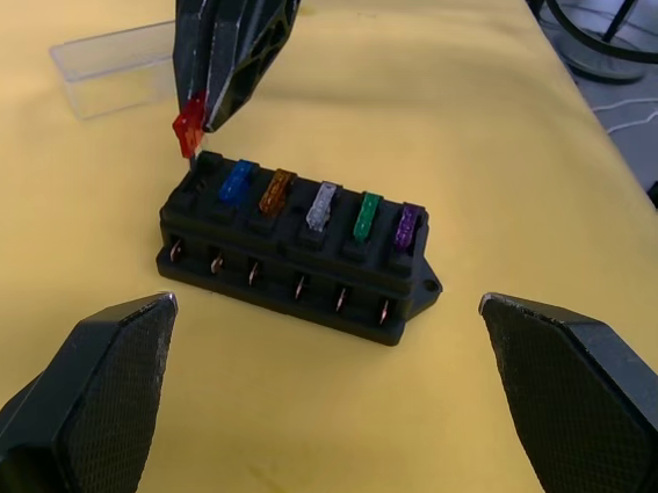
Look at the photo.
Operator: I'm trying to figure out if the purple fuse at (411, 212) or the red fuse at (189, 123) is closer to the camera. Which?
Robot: The red fuse is nearer.
